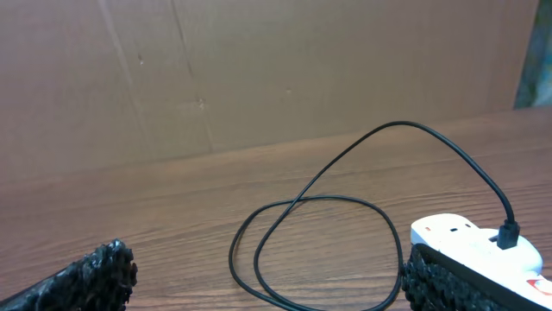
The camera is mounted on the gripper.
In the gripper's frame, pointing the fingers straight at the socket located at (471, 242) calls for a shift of 17.1 centimetres to the right and 9.9 centimetres down.
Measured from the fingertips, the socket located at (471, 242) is 23.0 centimetres away.
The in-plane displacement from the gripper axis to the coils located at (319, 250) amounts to 5.3 centimetres to the right and 17.1 centimetres down.
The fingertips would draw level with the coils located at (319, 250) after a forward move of 18.3 centimetres.
